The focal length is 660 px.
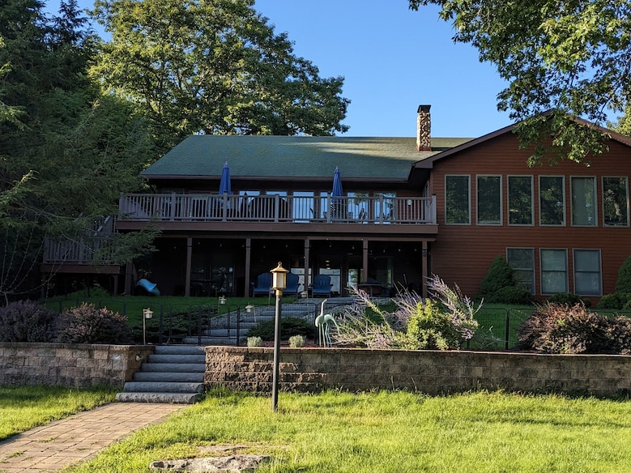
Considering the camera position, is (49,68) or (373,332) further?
(49,68)

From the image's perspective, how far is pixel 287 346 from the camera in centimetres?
1126

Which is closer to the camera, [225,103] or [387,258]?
[387,258]

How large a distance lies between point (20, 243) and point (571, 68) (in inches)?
591

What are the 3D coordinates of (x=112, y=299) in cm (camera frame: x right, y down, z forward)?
(-562, 173, 1826)

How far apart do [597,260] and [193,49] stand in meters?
25.8

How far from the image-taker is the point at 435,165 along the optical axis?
2090cm

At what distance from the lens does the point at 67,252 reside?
19763 mm

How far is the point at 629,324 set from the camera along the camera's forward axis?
11.1 meters

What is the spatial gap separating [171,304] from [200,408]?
8.34 meters

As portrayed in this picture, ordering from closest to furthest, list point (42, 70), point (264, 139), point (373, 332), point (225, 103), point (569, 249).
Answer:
1. point (373, 332)
2. point (42, 70)
3. point (569, 249)
4. point (264, 139)
5. point (225, 103)

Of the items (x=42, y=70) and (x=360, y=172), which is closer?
(x=42, y=70)

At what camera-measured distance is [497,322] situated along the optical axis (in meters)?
14.3

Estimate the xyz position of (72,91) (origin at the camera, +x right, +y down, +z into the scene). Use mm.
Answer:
(-6045, -3600, 16159)

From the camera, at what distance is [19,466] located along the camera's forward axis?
20.2 feet

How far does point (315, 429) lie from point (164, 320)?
6802 millimetres

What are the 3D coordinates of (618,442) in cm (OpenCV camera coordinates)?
(327, 222, 719)

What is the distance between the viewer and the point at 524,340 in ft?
37.4

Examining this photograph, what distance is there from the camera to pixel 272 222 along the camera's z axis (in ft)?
67.4

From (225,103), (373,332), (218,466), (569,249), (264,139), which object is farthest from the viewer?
(225,103)

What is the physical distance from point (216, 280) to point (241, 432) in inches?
623

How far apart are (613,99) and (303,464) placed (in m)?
12.0

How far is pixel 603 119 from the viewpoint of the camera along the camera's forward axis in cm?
1520
